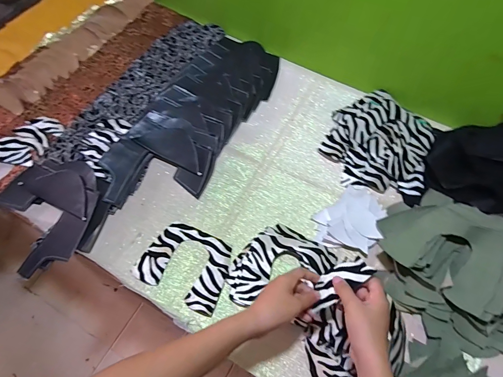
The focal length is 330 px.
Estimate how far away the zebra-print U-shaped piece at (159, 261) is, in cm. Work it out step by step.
Edge pixels: (143, 253), (219, 296)
Actual size ≈ 14.9 cm
Size in pixels = sqrt((219 - 143)^2 + (296 - 253)^2) = 87 px
Distance = focal length * actual size / size in pixels = 330 * 14.9 / 87 = 56.5 cm
